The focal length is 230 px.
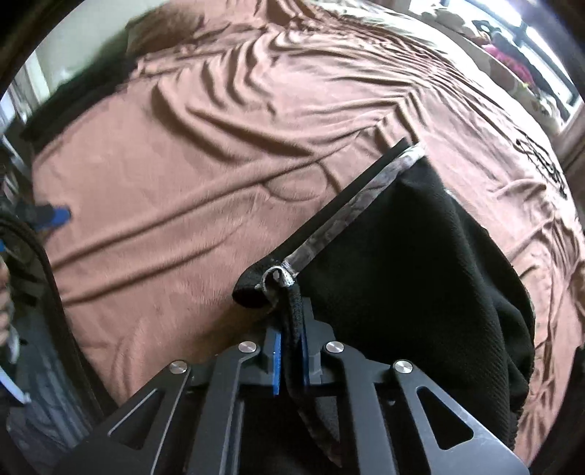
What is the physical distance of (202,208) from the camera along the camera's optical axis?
8.23 inches

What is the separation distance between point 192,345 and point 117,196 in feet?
0.646

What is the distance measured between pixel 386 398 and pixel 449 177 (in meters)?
0.300

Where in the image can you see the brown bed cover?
(182, 183)

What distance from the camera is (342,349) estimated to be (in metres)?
0.079

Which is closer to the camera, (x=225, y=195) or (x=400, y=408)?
(x=400, y=408)

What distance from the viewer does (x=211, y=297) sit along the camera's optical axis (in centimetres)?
17.6

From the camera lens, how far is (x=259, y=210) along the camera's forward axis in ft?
0.702

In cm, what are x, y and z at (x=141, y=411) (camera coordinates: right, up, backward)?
(-4.7, -5.1, -4.7)

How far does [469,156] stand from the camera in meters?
0.262

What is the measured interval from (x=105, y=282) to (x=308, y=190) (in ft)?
0.735

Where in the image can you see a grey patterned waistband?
[351, 215]

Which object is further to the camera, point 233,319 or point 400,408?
point 233,319

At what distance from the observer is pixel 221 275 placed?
0.607 feet

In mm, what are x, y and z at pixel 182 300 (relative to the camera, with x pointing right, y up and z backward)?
(-89, -43, -173)

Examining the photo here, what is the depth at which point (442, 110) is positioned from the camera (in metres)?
0.287

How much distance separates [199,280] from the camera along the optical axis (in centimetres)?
18.2

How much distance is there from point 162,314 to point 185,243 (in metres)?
0.066
